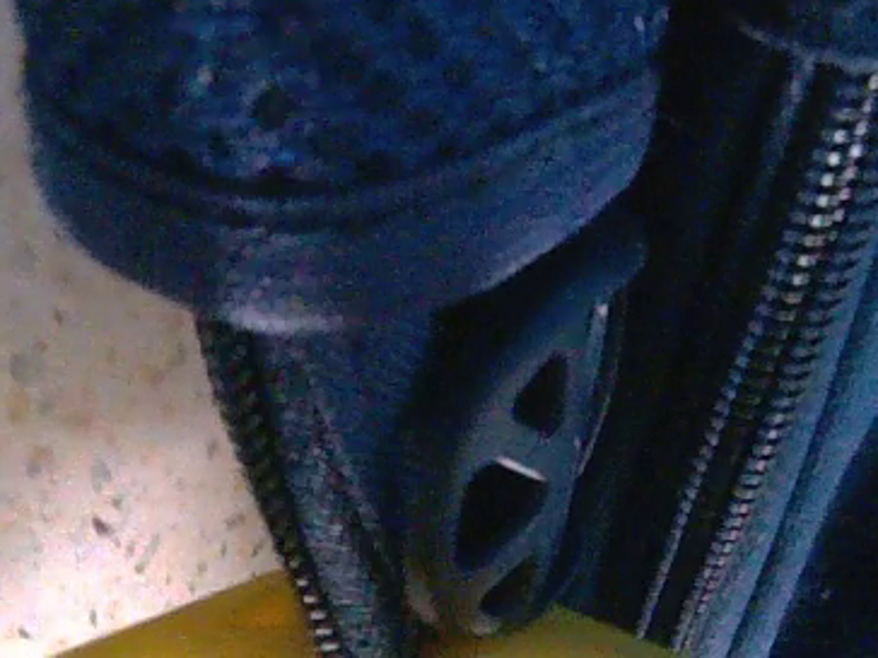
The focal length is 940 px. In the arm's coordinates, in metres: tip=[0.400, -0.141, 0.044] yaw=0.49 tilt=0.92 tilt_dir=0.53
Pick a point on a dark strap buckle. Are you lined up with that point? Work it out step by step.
Dark strap buckle: at (519, 442)
Going straight down, the gripper lands at: (156, 489)
Error right in the picture ≈ -0.009 m, ignoring height (the point only appears right of the landing spot because of the viewpoint)
Error up in the picture ≈ 0.034 m
Picture right, in the arm's axes = (cos(yaw), sin(yaw)) = (cos(0.49), sin(0.49)) = (0.882, 0.471)
Picture up, in the arm's axes = (-sin(yaw), cos(yaw)) = (-0.471, 0.882)
Move = error right · picture right + error up · picture up = -0.009 · (0.882, 0.471) + 0.034 · (-0.471, 0.882) = (-0.024, 0.026) m
New position = tip + move = (0.400, -0.141) + (-0.024, 0.026) = (0.376, -0.115) m
Length of the move = √((-0.024)² + 0.026²) = 0.035 m
Lined up (within 0.02 m)? 0.035 ≥ 0.02, so no
